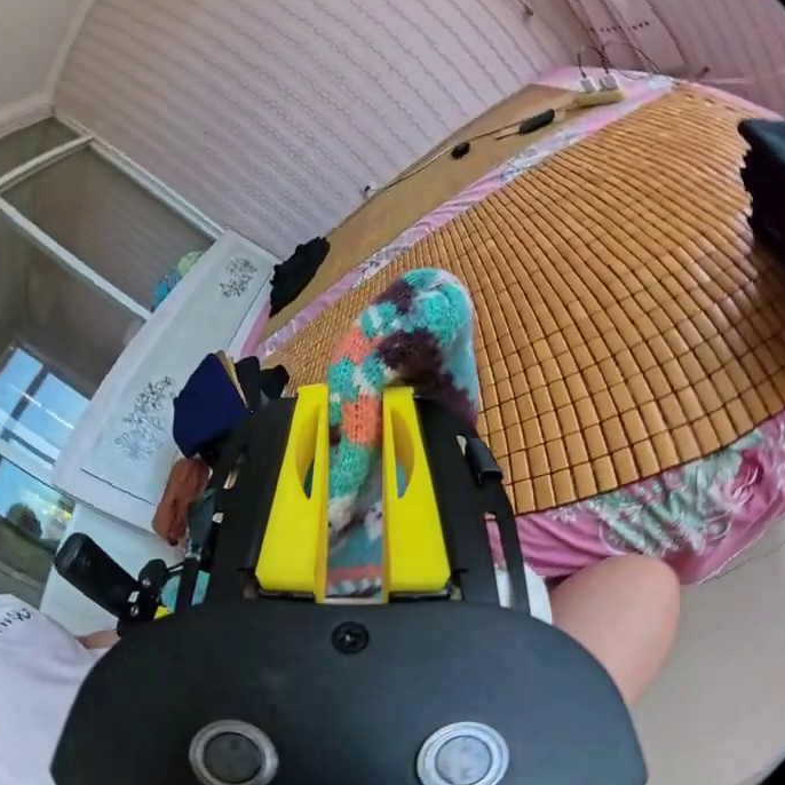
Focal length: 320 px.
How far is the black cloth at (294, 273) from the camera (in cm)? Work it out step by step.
Actual size ≈ 44.5 cm
Endpoints: (270, 298), (326, 242)
Size in pixels = √((326 - 270)² + (298 - 242)²) = 79 px
Depth = focal length · actual size / size in pixels = 320 · 44.5 / 79 = 180.3 cm
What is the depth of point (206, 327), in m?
1.561
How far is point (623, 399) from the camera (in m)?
0.295
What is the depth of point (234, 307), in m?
1.721
